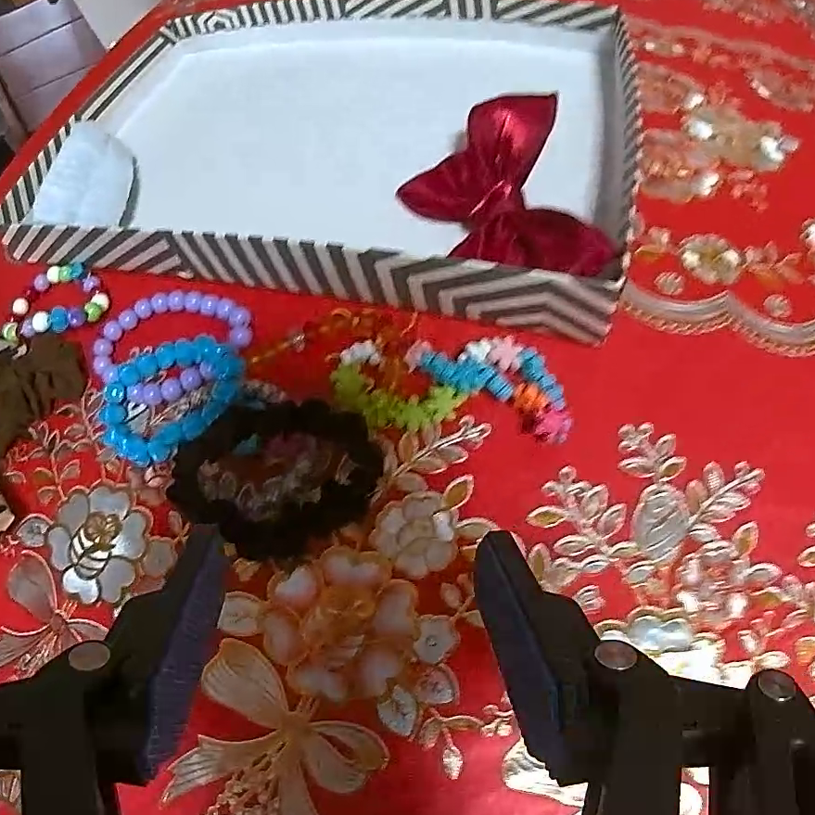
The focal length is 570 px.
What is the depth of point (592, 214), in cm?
22.3
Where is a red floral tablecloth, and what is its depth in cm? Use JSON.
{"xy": [752, 390], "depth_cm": 17.5}
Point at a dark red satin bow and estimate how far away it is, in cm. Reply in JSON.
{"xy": [506, 186], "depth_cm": 21.1}
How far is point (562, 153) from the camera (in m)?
0.245
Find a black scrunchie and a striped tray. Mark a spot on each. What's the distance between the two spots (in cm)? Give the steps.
Black scrunchie: pixel (279, 474), depth: about 19.0 cm
Striped tray: pixel (335, 270), depth: about 21.1 cm
Gap across the image: about 7.6 cm
Depth gap = 21.1 - 19.0 = 2.1 cm
Total distance = sqrt(gap across the image^2 + depth gap^2) = sqrt(7.6^2 + 2.1^2) = 7.9 cm
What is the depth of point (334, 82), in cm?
31.3
